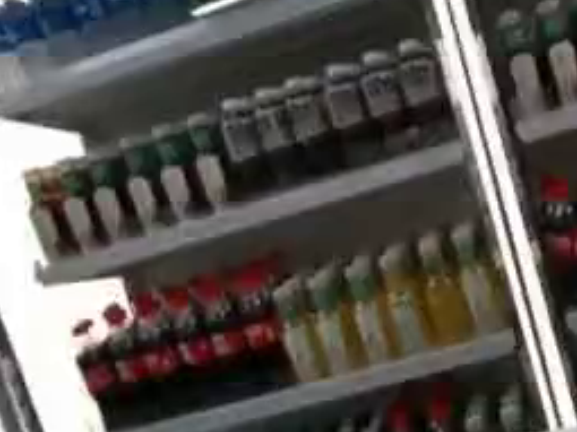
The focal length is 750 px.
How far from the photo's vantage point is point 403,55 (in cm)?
142.4

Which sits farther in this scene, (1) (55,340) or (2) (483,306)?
(1) (55,340)

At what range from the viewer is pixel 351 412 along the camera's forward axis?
5.329ft

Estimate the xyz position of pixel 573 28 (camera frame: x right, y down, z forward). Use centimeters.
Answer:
(50.7, -34.1, 131.2)

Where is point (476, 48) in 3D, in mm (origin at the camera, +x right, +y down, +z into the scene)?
(305, -273, 1221)

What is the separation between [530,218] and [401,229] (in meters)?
0.532

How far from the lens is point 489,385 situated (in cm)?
150.0

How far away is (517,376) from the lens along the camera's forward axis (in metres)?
1.478

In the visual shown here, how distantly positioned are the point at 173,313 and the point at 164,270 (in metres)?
0.348

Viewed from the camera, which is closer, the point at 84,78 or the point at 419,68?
the point at 419,68

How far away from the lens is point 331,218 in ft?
5.763

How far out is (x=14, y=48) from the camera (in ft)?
5.585

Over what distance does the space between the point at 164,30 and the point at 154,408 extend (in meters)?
0.750

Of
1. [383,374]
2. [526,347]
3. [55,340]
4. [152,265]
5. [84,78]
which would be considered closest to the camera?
[526,347]

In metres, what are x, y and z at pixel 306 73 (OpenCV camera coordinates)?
(0.048, -0.308, 1.718)

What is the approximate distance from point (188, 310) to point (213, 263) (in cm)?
31.2

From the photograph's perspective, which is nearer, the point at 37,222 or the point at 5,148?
the point at 37,222

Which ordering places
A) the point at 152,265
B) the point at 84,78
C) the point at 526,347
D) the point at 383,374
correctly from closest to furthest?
the point at 526,347
the point at 383,374
the point at 84,78
the point at 152,265

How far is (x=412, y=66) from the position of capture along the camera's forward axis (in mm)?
1417

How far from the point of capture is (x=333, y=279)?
1463 mm

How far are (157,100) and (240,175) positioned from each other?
0.405 metres

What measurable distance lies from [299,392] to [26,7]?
0.929 metres

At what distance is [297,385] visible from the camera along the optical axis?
4.719ft
